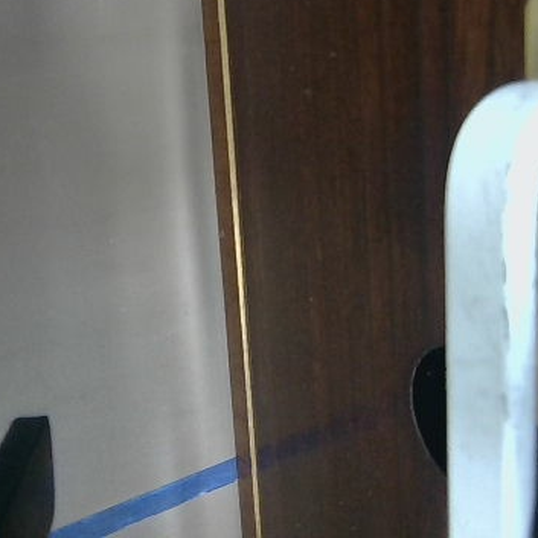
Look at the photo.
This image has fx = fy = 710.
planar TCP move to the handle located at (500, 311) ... 3.7 cm right / 3.9 cm up
